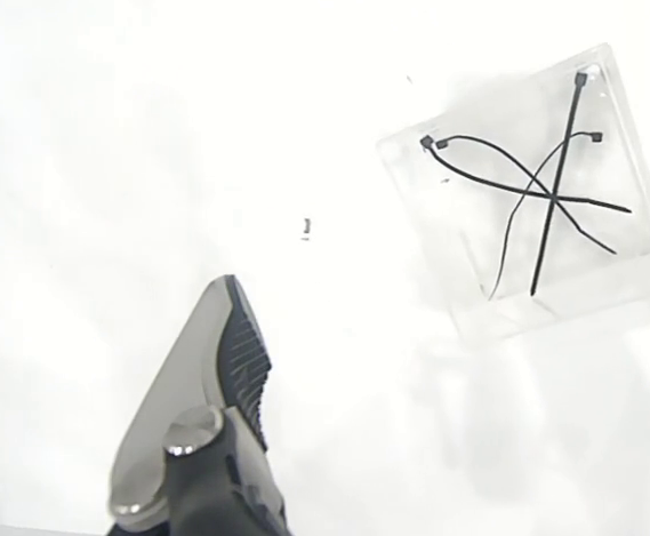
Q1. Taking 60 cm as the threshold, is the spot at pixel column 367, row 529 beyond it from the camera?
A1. No.

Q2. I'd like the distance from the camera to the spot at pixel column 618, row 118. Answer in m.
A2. Roughly 0.185 m from the viewpoint.

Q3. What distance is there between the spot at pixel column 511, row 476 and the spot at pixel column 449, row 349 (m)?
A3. Just about 0.085 m.

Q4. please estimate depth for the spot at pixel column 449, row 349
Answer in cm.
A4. That's 26.1 cm.

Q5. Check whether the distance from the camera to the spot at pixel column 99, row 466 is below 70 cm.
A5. Yes.

